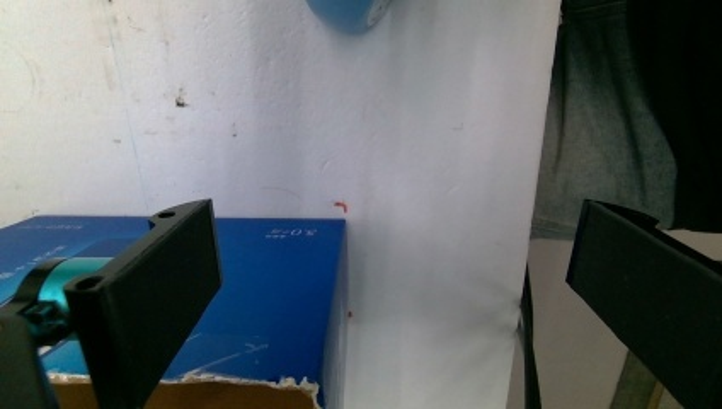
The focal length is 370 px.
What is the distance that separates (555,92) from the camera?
350mm

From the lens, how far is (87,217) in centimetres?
28.2

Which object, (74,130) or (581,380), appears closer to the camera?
(74,130)

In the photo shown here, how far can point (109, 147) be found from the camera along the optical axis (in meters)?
0.270

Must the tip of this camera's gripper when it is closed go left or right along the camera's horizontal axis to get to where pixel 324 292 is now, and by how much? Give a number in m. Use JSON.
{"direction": "left", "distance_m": 0.028}

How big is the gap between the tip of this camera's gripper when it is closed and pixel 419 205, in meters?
0.170

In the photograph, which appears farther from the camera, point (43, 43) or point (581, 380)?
point (581, 380)

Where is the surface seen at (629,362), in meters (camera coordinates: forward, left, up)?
(1.130, -0.826, -0.486)

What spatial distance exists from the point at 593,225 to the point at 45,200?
14.12 inches

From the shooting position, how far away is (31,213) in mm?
288

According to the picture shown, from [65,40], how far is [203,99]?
9.8cm

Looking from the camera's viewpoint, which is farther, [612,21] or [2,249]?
[612,21]

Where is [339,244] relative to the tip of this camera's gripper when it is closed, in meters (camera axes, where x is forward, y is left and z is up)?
(0.128, 0.024, -0.019)

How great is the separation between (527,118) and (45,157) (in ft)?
1.160

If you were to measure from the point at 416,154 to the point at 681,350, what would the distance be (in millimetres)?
212

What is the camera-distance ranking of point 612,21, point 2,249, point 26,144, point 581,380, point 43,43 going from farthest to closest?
point 581,380 → point 612,21 → point 26,144 → point 43,43 → point 2,249

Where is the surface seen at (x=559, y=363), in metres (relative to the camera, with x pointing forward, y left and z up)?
(1.139, -0.615, -0.494)

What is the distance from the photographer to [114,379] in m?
0.063

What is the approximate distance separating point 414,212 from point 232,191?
139mm

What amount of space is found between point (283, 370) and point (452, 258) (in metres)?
0.188

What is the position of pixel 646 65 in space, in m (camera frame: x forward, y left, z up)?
(0.304, -0.236, 0.115)

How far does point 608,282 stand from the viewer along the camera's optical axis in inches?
3.31

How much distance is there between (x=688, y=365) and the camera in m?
0.065

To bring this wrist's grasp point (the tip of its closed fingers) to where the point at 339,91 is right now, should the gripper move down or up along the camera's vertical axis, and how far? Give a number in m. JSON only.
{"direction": "up", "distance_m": 0.086}

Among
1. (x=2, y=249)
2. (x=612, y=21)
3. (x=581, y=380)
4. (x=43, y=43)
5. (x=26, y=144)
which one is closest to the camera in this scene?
(x=2, y=249)

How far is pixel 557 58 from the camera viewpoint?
352mm

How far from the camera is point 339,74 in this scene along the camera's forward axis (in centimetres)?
25.2
